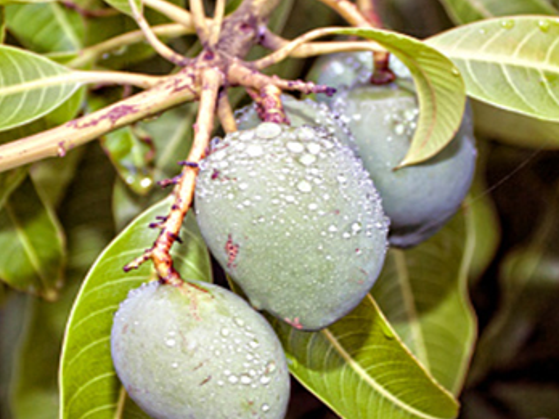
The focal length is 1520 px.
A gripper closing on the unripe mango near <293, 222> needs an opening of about 70 millimeters.
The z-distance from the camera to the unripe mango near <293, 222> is 626 millimeters.
